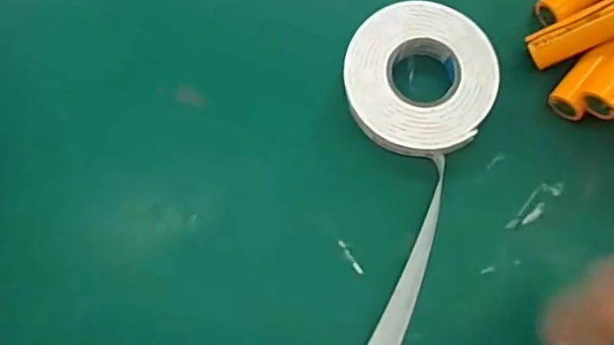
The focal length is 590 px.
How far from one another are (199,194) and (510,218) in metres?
0.220

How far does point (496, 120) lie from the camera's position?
34.4cm

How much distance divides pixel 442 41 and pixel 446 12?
0.70 inches

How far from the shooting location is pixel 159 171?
43.7 centimetres

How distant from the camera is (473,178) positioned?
34.2 cm

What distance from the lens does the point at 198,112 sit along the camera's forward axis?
1.453 feet

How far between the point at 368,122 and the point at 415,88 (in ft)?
0.143

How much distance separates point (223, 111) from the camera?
0.445 meters

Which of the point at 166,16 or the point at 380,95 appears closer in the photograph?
the point at 380,95

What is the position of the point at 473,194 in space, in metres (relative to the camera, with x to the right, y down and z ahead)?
(0.098, 0.012, 0.341)

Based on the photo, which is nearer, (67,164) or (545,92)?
(545,92)

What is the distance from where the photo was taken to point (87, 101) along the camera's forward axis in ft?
1.406

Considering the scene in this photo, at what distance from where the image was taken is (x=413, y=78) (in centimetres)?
35.8

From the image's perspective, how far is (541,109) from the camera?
0.342m

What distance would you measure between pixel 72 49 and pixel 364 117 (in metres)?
0.224

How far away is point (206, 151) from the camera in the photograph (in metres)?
0.443

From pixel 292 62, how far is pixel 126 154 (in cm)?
13.6

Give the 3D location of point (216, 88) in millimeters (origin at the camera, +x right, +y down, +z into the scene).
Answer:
(-67, -64, 445)

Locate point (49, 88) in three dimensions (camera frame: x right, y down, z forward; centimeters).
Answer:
(-17.6, -6.0, 42.0)

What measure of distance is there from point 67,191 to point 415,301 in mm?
245

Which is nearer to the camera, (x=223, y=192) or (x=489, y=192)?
(x=489, y=192)
